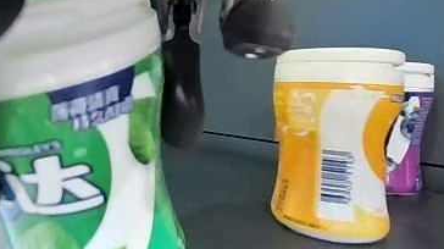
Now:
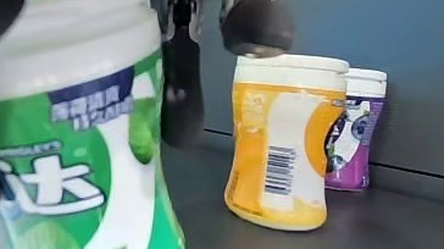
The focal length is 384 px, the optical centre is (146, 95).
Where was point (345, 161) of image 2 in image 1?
[396, 163]
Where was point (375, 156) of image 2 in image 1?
[425, 156]
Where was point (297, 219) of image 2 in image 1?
[359, 230]
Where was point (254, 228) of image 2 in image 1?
[310, 242]
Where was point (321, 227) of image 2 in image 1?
[385, 238]
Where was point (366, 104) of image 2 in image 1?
[415, 100]
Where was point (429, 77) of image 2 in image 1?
out of view
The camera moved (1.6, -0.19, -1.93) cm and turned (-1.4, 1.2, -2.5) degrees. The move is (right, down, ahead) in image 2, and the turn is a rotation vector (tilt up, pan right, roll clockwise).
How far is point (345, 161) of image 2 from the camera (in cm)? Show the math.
Match in image 1: (396, 163)
Lens distortion: small
Corrected for the turn = (396, 163) rotated by (1.4, -1.2, 2.5) degrees = (381, 163)
Shift in x = 381 − 345 = 36 px
Pixels from centre = 381 − 146 = 235 px
Depth = (focal length × move right − pixels from centre × move ahead) / shift = (384 × 1.6 − 235 × (-1.93)) / 36 = (614.4 − (-453.55)) / 36 = 1067.95 / 36 = 29.7 cm
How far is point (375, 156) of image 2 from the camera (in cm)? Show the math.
Match in image 1: (425, 156)
Lens distortion: small
Corrected for the turn = (425, 156) rotated by (1.4, -1.2, 2.5) degrees = (409, 157)
Shift in x = 409 − 375 = 34 px
Pixels from centre = 409 − 146 = 263 px
Depth = (focal length × move right − pixels from centre × move ahead) / shift = (384 × 1.6 − 263 × (-1.93)) / 34 = (614.4 − (-507.59)) / 34 = 1121.99 / 34 = 33.0 cm
